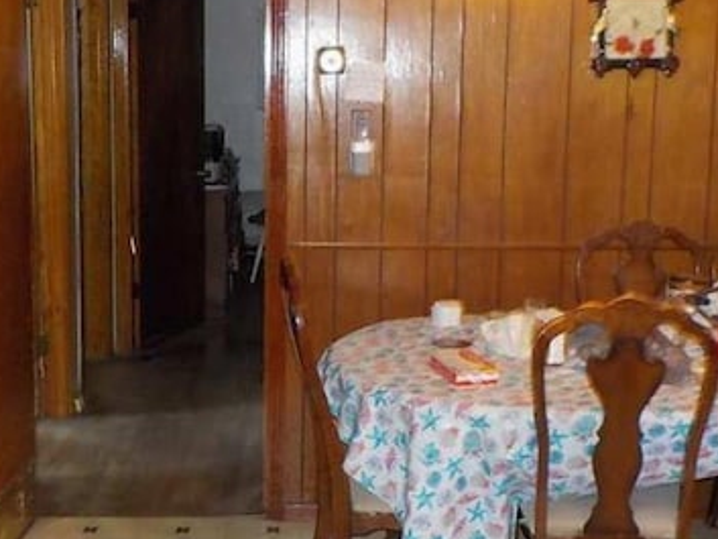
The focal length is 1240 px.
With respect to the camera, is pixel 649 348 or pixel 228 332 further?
pixel 228 332

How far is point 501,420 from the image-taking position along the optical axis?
9.49ft

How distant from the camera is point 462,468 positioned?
2.92m

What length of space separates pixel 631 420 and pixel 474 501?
0.43 m

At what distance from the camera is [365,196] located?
4144 mm

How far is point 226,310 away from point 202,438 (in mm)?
2861

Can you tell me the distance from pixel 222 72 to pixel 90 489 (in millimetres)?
5178

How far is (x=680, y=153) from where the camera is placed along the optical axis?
4199 mm

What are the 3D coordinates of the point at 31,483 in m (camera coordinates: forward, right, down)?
(4.15, -1.09, 0.71)

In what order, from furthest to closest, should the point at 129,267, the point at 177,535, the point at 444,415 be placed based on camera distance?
1. the point at 129,267
2. the point at 177,535
3. the point at 444,415

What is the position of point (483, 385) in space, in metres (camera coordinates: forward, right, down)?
(3.04, 0.31, 0.29)

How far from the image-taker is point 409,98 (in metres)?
4.11

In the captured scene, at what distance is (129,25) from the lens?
6411 mm

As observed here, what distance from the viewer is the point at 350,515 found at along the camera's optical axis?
321 centimetres

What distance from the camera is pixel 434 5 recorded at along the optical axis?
13.3 feet

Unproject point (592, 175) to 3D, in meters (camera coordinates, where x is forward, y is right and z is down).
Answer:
(4.19, 0.79, -0.32)

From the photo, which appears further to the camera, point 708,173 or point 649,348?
point 708,173

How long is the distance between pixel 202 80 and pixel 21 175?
143 inches

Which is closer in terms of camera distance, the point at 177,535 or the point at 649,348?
the point at 649,348

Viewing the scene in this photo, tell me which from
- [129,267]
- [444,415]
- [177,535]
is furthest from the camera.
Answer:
[129,267]

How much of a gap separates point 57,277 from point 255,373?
1.33 meters

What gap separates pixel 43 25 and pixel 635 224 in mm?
2626

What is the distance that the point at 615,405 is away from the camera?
9.18 feet
